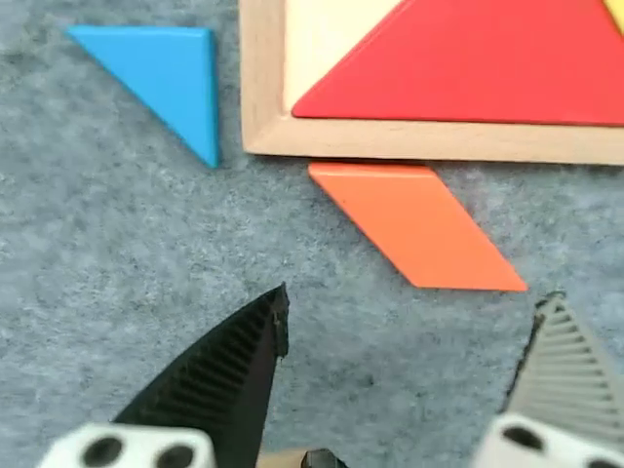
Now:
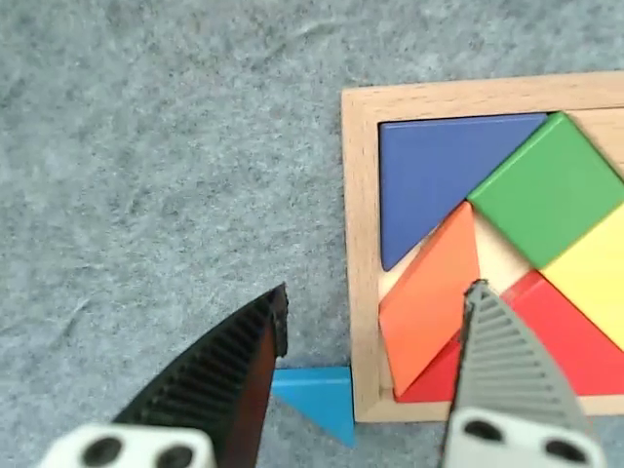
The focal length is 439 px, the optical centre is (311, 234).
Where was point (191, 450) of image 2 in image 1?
on the gripper
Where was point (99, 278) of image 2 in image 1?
out of view
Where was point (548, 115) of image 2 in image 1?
out of view
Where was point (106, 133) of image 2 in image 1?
out of view
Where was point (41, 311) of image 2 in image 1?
out of view
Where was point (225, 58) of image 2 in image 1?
out of view
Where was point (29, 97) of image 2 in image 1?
out of view
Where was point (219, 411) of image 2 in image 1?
on the gripper
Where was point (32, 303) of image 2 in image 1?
out of view
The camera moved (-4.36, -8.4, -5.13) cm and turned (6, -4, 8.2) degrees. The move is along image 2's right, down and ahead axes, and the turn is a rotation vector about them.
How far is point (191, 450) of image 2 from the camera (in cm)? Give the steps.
In image 1: it moves with the camera, so can't triangulate
Depth by eye ≈ 7.2 cm
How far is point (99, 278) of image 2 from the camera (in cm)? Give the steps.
In image 1: out of view, so can't triangulate
Depth by eye ≈ 15.9 cm
